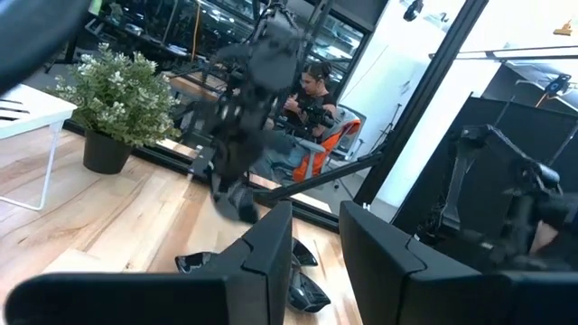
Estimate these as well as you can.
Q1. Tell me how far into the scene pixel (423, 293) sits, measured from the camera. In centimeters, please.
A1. That's 5.3cm.

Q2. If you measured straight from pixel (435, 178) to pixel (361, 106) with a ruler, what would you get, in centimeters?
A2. roughly 139.8cm

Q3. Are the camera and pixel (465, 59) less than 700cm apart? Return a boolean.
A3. True

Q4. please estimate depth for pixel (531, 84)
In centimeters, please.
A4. I'd say 304.4cm.

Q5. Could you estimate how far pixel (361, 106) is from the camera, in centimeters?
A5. The camera is 349.7cm from pixel (361, 106).

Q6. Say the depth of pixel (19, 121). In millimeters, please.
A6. It's roughly 281mm from the lens.

